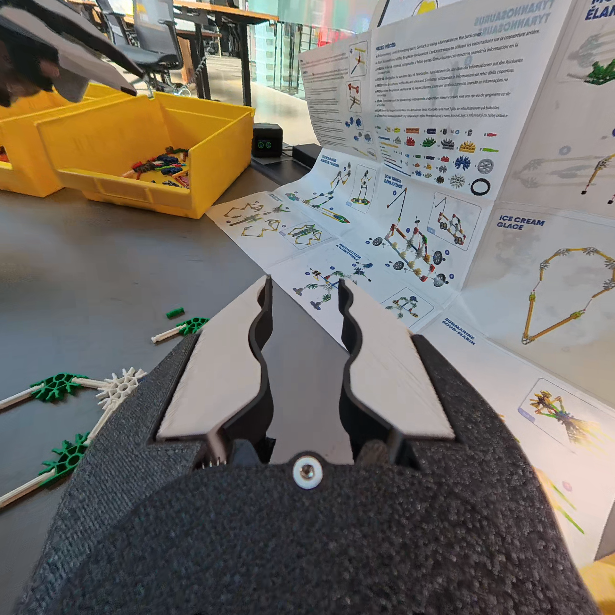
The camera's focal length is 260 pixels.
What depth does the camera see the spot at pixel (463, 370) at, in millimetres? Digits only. 265
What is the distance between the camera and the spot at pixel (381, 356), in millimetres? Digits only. 85
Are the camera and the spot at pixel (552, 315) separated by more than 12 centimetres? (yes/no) yes
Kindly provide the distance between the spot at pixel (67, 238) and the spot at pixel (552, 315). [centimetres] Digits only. 57
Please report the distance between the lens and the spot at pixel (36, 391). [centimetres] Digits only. 20
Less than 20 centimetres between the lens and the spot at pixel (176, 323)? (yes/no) no
